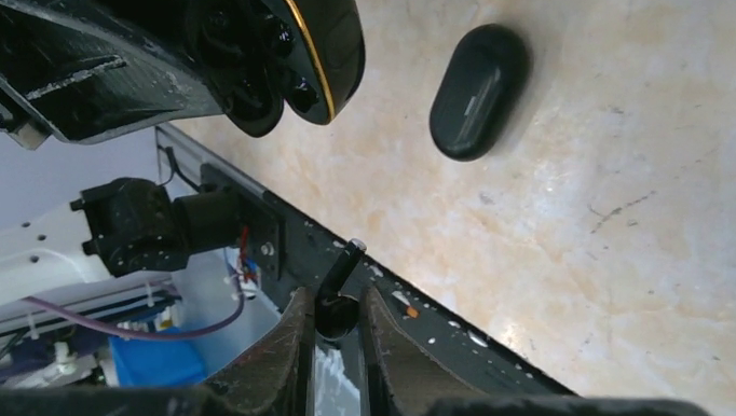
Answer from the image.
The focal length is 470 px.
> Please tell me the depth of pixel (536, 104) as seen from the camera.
I'd estimate 22.1 centimetres.
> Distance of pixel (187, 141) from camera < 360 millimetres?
No
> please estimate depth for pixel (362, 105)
Around 32.1 centimetres.
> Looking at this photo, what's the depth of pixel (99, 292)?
About 72.7 centimetres.
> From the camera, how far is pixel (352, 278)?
The depth is 37.0 centimetres.
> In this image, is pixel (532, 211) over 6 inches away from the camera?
Yes
